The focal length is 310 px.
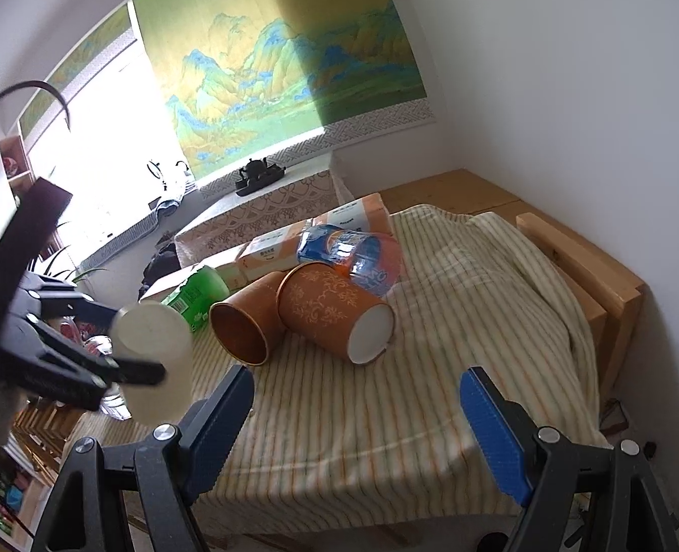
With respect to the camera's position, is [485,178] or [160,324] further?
[485,178]

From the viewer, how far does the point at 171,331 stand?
0.698ft

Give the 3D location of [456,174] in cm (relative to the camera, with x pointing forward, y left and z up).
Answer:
(163.5, -66.8, 58.9)

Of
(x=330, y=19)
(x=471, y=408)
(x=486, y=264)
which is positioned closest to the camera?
(x=471, y=408)

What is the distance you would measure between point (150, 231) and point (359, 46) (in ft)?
5.820

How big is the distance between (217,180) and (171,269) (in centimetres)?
65.1

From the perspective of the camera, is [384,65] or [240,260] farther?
[384,65]

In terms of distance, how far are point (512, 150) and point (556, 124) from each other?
362 millimetres

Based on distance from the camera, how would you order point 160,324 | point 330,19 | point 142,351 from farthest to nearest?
point 330,19
point 160,324
point 142,351

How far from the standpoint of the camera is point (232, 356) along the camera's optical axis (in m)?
0.297

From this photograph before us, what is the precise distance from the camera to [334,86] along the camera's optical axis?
1.507 meters

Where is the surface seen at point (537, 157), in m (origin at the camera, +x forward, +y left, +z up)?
(0.882, -0.698, 0.432)

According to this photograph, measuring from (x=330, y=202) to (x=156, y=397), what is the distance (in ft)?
3.268

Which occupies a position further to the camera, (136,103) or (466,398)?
(136,103)

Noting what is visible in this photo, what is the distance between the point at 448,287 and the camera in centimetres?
28.0

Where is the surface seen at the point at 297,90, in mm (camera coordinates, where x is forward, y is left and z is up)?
(1512, 245, 1047)

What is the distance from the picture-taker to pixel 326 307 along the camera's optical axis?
23.4 cm

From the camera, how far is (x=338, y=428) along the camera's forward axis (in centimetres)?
19.7

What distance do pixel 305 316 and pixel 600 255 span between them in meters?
0.879

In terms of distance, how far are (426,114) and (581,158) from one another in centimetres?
113.3

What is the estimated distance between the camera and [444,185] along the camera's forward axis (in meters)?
1.548

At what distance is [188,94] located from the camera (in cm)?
147.1

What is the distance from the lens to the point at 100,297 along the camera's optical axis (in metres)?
2.119
